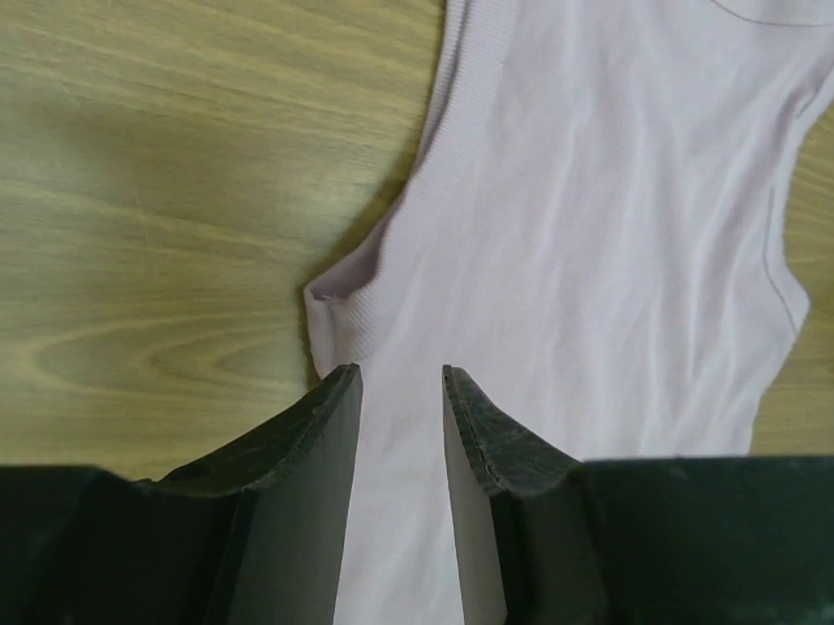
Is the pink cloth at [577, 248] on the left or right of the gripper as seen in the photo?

right

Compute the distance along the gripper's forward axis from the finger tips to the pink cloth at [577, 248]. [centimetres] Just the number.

11.5

